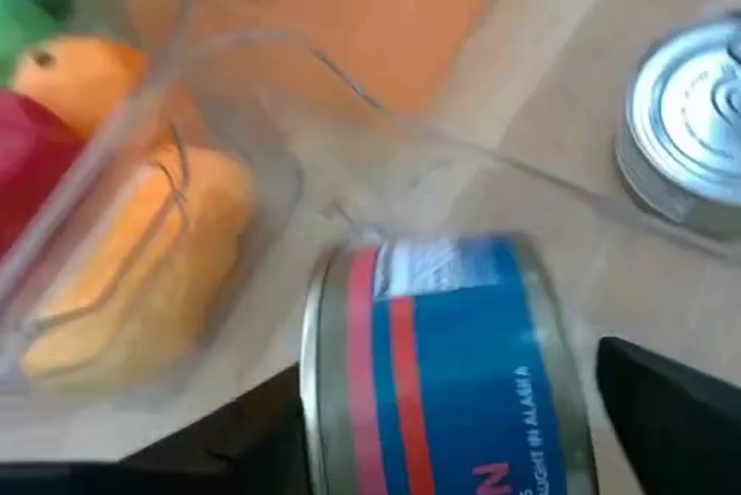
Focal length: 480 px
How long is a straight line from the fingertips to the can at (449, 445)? About 35 millimeters from the can at (449, 445).
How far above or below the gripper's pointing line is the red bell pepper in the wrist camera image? Looks like 40 millimeters up.
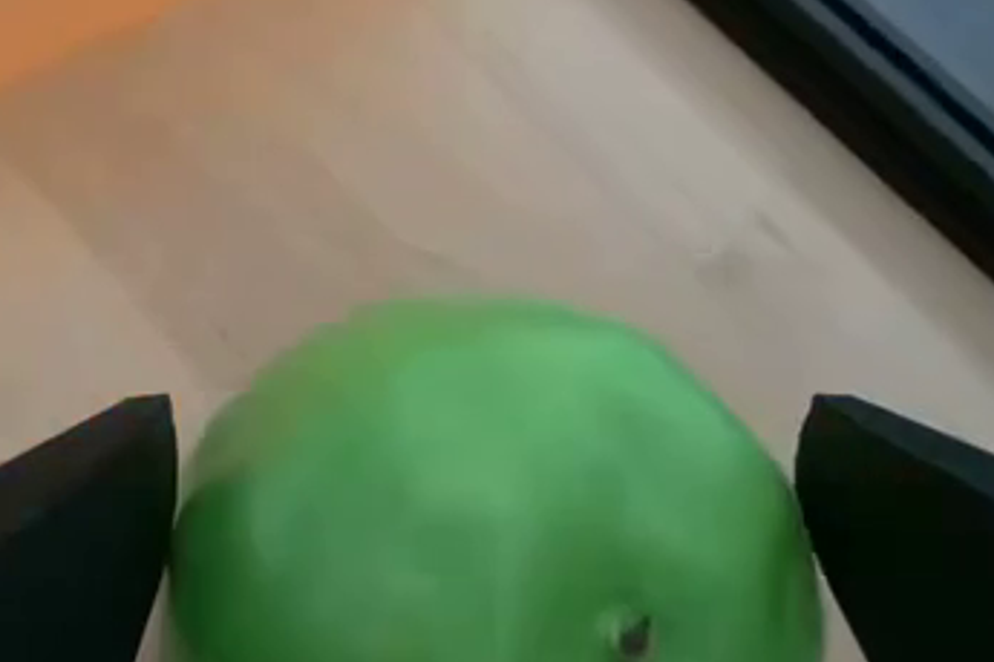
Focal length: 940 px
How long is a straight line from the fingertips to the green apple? About 31 millimeters from the green apple.
